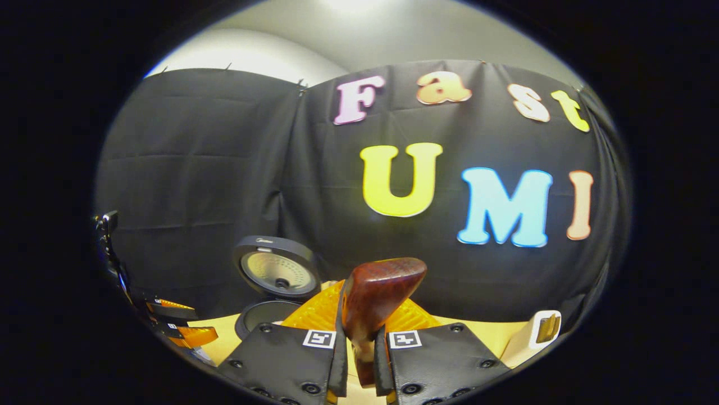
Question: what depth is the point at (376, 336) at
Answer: It's about 0.074 metres away.

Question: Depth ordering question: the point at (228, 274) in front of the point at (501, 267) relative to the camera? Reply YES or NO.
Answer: NO

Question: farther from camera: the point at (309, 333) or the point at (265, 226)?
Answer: The point at (265, 226) is the farther one.

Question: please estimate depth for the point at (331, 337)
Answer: Approximately 0.064 metres.

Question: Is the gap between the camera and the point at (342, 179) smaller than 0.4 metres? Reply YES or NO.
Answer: NO

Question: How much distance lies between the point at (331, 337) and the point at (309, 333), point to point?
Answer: Roughly 0.012 metres in a straight line.

